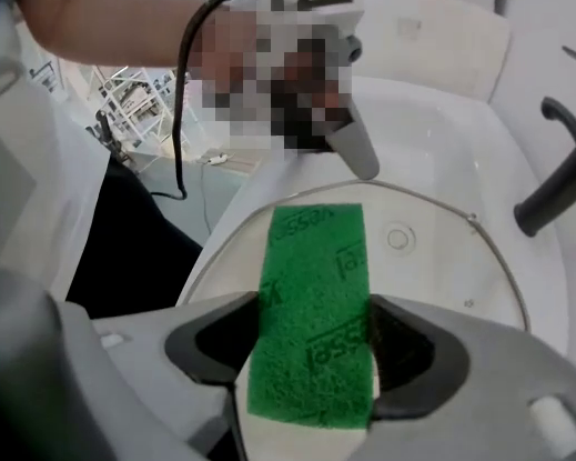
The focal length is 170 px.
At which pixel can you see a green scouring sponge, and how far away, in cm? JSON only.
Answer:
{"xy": [315, 260], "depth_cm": 11.4}

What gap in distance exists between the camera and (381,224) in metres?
0.267

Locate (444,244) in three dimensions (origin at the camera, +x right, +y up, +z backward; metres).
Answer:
(0.228, -0.028, -0.186)

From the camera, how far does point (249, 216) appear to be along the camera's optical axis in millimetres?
177

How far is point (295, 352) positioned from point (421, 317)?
77 millimetres

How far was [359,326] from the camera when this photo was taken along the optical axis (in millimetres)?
94

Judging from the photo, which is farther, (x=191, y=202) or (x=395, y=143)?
(x=191, y=202)

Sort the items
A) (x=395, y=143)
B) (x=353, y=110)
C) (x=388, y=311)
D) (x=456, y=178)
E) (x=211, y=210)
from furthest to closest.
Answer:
(x=211, y=210)
(x=395, y=143)
(x=456, y=178)
(x=353, y=110)
(x=388, y=311)

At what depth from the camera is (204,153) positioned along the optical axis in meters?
1.857

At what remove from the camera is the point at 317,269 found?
11.2 cm

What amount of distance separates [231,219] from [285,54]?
15.4 cm

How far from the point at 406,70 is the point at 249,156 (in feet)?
5.228

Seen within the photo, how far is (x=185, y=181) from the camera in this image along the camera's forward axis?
1662 mm

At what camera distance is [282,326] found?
0.349 ft

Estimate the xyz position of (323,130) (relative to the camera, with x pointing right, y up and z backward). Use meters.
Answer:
(0.025, 0.074, -0.109)

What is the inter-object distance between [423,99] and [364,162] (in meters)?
0.326

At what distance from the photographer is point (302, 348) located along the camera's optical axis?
3.87 inches

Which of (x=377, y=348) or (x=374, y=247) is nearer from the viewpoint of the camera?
(x=377, y=348)
